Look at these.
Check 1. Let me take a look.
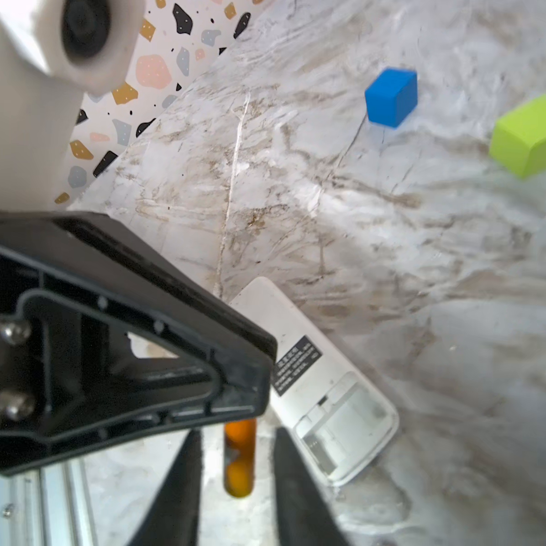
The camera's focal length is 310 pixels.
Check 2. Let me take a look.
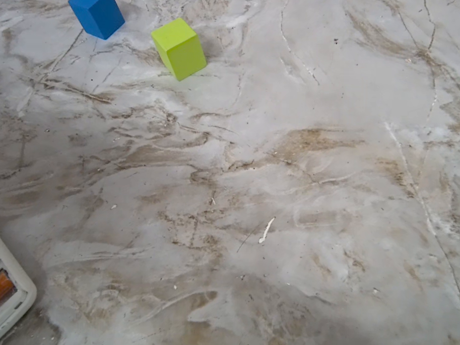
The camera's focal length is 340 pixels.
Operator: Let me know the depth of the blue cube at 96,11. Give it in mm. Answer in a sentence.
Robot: I'd estimate 309 millimeters.
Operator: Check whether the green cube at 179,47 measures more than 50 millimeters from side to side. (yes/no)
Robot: no
